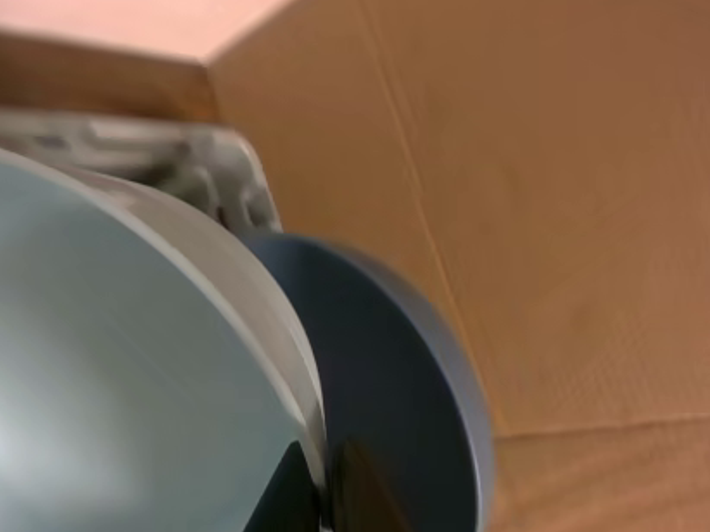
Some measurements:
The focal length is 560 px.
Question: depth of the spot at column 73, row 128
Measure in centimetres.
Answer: That's 29 cm.

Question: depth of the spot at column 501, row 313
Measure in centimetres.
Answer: That's 44 cm.

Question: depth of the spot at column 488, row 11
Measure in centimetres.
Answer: That's 40 cm.

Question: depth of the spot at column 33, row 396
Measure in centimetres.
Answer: That's 12 cm.

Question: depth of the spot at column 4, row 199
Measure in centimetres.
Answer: That's 10 cm.

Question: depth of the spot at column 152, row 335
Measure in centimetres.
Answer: That's 12 cm.

